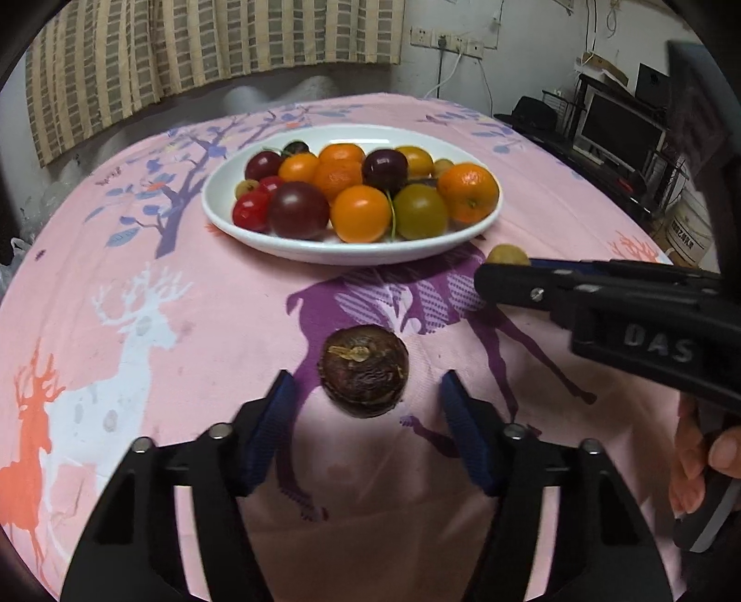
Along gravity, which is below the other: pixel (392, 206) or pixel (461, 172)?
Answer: pixel (392, 206)
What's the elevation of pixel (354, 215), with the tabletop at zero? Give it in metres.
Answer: 0.031
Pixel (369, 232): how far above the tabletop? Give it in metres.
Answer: 0.021
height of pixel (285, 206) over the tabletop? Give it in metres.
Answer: 0.036
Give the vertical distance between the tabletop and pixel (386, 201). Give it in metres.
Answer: 0.035
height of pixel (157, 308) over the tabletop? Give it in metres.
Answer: 0.000
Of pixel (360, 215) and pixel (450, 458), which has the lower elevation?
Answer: pixel (450, 458)
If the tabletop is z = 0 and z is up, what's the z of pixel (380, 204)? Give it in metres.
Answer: 0.035
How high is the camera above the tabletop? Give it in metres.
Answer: 0.126
